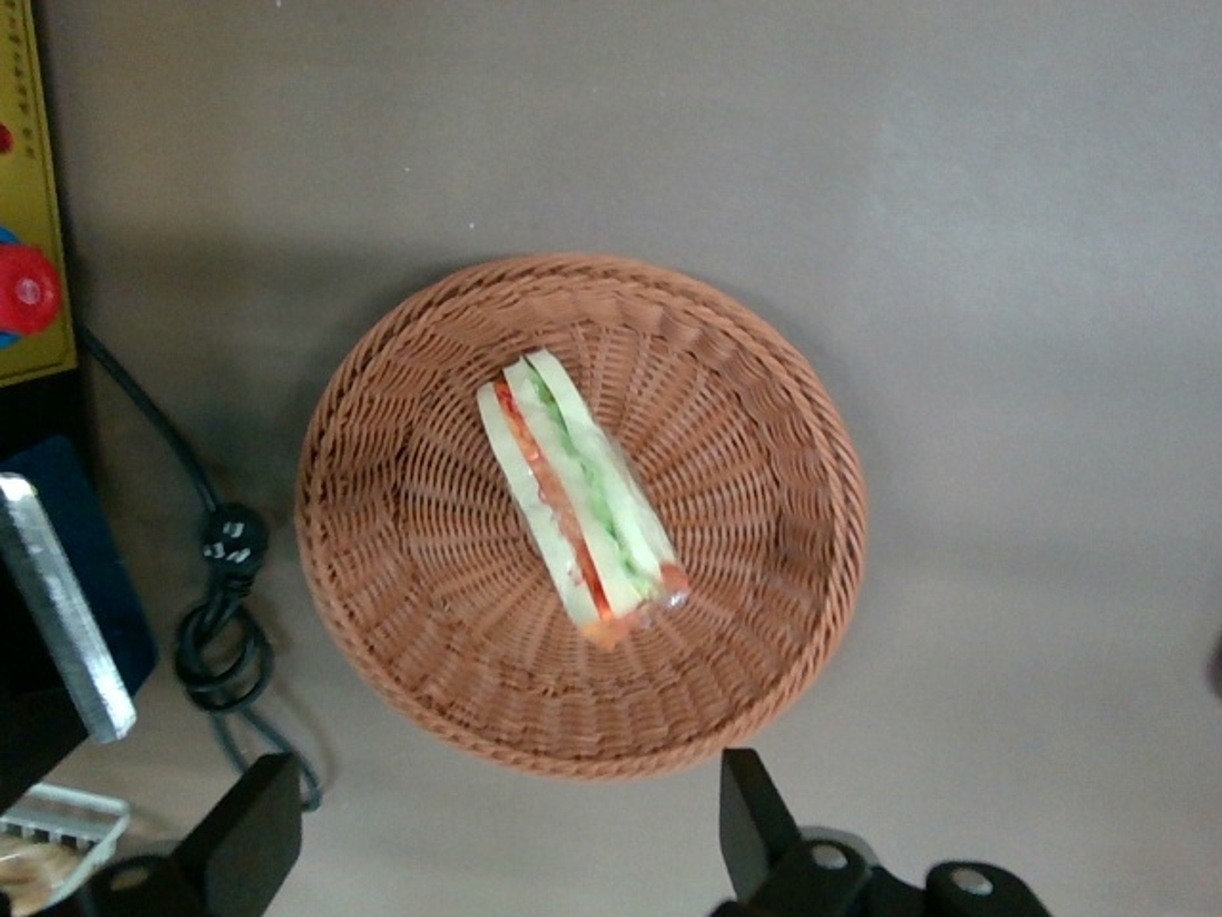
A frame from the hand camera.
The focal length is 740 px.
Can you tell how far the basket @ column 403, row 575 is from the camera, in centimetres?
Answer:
43.4 cm
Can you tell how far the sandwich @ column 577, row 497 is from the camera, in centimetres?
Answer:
32.7 cm
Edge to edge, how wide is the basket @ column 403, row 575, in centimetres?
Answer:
29.4 cm
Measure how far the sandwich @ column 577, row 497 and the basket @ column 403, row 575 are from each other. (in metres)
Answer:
0.160 m
